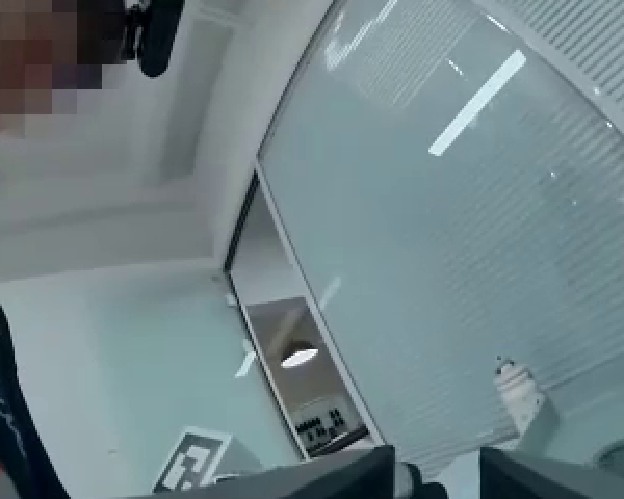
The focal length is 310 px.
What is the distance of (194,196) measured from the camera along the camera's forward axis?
2780 mm

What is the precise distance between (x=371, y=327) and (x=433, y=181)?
20.01 inches

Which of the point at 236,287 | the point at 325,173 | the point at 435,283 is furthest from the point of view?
the point at 236,287

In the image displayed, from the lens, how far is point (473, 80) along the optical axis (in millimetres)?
655

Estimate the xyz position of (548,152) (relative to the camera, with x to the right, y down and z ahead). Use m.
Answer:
(0.453, -0.217, 0.506)

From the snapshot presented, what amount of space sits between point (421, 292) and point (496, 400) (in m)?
0.35

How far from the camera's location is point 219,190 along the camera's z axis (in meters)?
2.25

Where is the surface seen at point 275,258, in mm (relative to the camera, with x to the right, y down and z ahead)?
(-251, 62, 2258)

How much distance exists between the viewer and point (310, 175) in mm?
1276

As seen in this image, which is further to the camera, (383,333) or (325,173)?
(325,173)

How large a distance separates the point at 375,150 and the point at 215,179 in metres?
1.64

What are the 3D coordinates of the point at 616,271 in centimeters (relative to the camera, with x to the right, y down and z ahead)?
(53.7, 2.2, 38.7)

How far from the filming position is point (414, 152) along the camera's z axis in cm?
81.9

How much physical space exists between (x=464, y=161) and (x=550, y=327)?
1.440ft

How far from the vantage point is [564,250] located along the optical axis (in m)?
0.48

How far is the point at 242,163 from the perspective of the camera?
187.9 centimetres

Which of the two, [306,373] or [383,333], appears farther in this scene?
[306,373]

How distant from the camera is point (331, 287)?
118.0 centimetres

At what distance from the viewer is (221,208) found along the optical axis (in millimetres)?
2228

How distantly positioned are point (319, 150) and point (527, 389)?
1.07 m

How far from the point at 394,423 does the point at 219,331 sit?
56.99 inches

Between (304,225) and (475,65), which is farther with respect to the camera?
(304,225)

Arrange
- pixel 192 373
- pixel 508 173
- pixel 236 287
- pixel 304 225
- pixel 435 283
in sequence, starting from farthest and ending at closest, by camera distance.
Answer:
pixel 236 287 → pixel 192 373 → pixel 304 225 → pixel 435 283 → pixel 508 173
